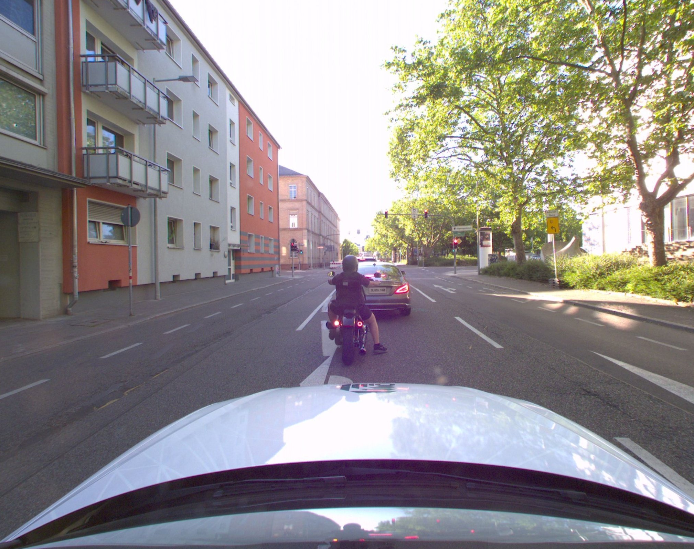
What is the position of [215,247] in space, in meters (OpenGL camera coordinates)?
(-7.28, 1.54, -19.03)

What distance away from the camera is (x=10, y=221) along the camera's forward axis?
31.1 ft

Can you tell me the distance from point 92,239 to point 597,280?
18.0m

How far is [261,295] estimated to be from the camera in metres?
15.6

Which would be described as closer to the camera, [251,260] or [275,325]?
[275,325]

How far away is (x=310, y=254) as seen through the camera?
171ft

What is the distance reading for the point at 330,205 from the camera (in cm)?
7420

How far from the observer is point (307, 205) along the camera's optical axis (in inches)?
1956

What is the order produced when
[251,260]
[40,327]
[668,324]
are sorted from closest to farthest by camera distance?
1. [668,324]
2. [40,327]
3. [251,260]

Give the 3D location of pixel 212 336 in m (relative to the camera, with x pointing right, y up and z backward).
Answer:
(-2.84, -1.28, -7.34)

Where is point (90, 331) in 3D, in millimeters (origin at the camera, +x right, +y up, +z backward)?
(-6078, -1303, -8353)

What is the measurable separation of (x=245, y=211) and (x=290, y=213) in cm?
2587

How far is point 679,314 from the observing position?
25.5 feet

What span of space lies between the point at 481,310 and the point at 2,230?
13.4 meters

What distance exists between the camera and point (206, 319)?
9.26 metres

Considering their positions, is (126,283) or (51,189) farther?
(126,283)

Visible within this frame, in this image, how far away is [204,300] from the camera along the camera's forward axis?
44.2ft

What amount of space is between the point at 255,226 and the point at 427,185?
42.9 feet

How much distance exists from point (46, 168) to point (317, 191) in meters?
50.6

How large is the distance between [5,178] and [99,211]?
9.83 feet

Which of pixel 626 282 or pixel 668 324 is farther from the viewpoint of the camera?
pixel 626 282

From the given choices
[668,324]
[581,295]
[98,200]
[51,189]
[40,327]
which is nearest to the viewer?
[668,324]

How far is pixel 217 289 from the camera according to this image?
18.1 meters
